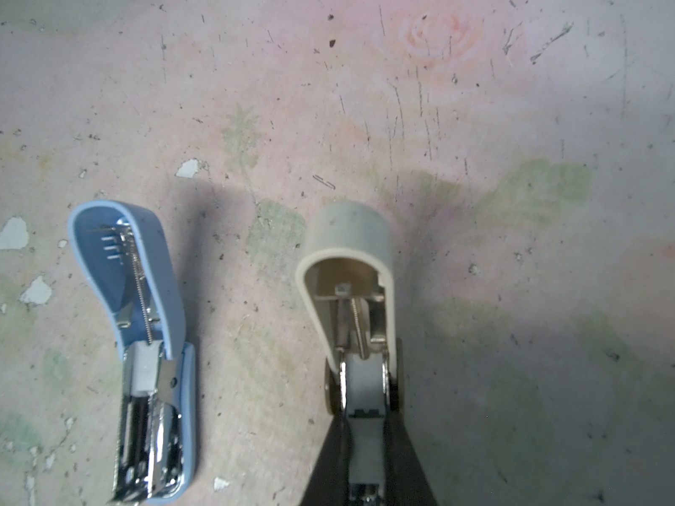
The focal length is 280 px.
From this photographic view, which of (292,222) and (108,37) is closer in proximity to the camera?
(292,222)

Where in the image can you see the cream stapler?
(350,236)

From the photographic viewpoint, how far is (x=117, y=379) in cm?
14.0

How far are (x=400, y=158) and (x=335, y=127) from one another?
36mm

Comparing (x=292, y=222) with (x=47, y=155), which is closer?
(x=292, y=222)

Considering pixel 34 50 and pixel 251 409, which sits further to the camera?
pixel 34 50

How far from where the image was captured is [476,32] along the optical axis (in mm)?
141

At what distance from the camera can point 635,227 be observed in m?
0.11

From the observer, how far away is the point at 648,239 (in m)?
0.11

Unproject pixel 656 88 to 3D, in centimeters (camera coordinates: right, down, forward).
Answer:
(14.5, -7.0, 12.0)

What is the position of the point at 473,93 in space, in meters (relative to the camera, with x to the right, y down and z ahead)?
(0.066, -0.072, 0.135)

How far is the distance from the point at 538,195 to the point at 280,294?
123mm

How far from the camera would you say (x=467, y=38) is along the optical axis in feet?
0.46

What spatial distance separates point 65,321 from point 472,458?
196 millimetres

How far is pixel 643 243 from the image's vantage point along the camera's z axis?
4.26 inches

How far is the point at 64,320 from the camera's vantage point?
15.1 cm

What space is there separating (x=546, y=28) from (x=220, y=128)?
0.555 feet

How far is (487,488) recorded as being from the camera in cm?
10.1
